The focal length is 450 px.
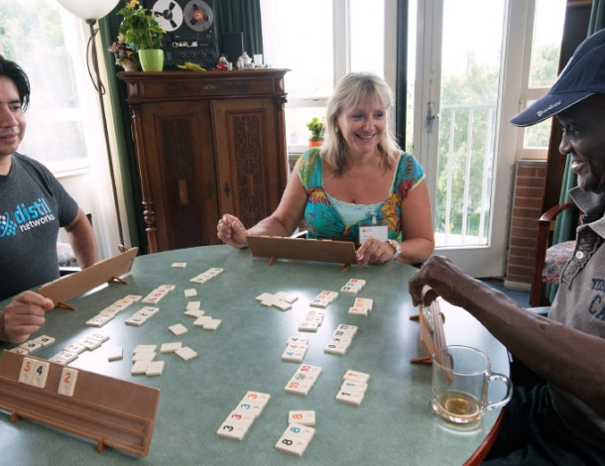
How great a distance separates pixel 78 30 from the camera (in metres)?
3.17

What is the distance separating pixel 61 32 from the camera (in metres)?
3.15

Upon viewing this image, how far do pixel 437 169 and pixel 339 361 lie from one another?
9.15 feet

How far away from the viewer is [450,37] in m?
3.21

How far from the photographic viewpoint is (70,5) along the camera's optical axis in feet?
8.43

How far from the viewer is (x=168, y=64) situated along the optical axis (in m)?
2.97

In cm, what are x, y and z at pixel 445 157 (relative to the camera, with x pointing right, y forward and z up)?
(113, 352, 60)

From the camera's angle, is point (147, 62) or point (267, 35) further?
point (267, 35)

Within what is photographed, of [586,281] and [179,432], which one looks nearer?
[179,432]

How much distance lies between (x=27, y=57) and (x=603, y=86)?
3317mm

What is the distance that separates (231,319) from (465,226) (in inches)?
114

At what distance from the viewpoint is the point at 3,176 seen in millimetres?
1640

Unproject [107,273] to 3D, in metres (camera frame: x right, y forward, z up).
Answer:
(-0.65, 1.49, -0.13)

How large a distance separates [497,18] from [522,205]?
1.34 m

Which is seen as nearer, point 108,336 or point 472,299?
point 472,299

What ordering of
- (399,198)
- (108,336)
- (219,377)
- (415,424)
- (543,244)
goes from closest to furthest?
(415,424) → (219,377) → (108,336) → (399,198) → (543,244)

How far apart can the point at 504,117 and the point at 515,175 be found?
438mm

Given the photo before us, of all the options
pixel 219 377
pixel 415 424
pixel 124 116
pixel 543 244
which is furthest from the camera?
pixel 124 116

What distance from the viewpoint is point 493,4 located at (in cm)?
312

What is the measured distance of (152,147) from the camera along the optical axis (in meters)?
2.95

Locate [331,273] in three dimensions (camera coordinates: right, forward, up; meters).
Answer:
(0.10, 1.56, -0.14)

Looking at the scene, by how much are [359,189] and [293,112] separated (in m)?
1.86

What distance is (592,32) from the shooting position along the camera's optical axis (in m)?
2.60
